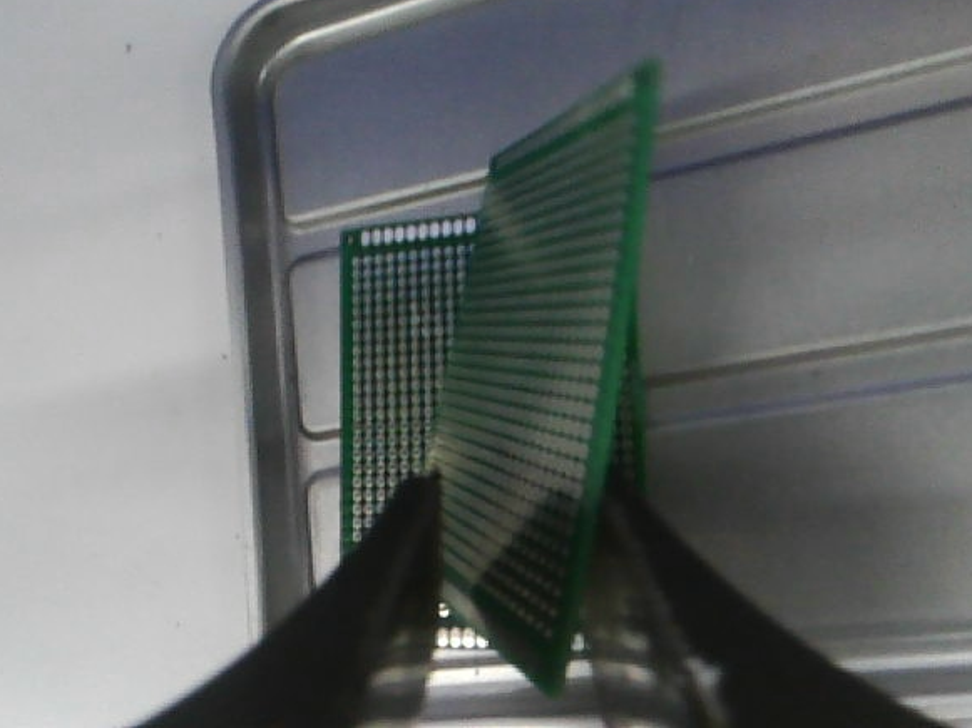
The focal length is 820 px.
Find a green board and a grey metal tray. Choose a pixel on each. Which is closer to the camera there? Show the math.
Green board: at (522, 435), depth ≈ 11.9 cm
Grey metal tray: at (838, 280), depth ≈ 14.3 cm
Compare the depths: 11.9 < 14.3
Closer to the camera: green board
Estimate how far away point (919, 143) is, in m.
0.143
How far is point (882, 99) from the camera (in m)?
0.145
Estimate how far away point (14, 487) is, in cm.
19.4
